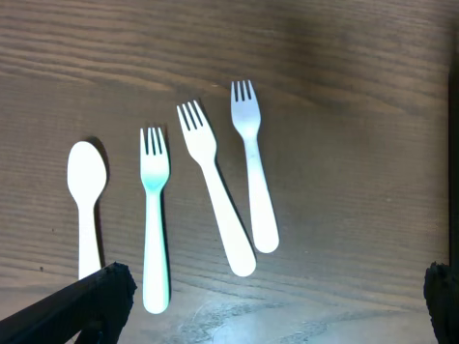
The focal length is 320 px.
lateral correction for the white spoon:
Left.
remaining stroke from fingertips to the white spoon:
0.182 m.
